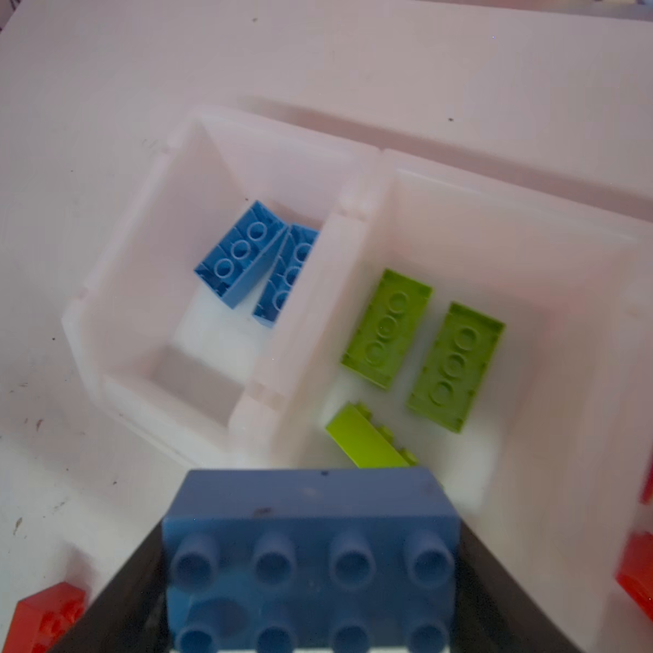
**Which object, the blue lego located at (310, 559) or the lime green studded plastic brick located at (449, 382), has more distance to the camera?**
The lime green studded plastic brick

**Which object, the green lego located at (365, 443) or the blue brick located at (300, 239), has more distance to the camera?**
The blue brick

